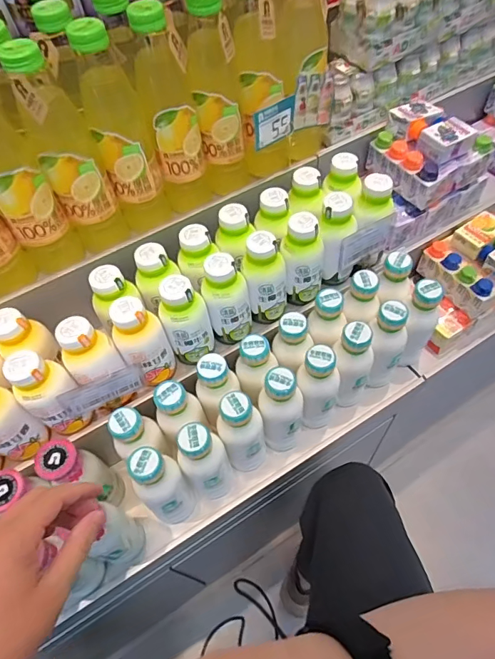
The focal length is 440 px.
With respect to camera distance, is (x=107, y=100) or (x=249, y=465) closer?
(x=107, y=100)

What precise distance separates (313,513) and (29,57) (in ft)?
2.116

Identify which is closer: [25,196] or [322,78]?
[25,196]

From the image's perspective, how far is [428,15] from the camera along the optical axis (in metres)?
0.656

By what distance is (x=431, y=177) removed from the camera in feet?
2.219

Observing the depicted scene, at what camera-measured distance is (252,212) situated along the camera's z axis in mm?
661

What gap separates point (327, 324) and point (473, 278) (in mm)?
261

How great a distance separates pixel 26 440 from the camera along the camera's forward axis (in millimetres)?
541

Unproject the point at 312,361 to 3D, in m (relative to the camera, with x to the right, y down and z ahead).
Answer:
(0.085, 0.042, 0.563)

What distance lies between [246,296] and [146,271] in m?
0.138

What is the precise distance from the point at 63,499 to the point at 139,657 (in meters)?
0.779

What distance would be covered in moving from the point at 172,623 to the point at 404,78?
1.153 metres

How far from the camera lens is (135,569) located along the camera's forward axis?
1.956 ft

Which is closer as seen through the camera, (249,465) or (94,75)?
(94,75)

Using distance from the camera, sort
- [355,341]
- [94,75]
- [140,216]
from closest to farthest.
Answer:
[94,75] → [355,341] → [140,216]

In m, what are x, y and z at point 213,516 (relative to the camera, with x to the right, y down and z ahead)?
(-0.049, 0.276, 0.633)

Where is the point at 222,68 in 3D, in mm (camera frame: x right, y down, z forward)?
(-30, -322, 561)

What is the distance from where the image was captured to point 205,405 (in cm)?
61.8

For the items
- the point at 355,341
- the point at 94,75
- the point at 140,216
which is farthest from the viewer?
the point at 140,216

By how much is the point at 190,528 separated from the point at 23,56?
0.589m

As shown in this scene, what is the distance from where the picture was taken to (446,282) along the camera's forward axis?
2.435 ft

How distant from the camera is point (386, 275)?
0.667m

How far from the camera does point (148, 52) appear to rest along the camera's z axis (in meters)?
0.510
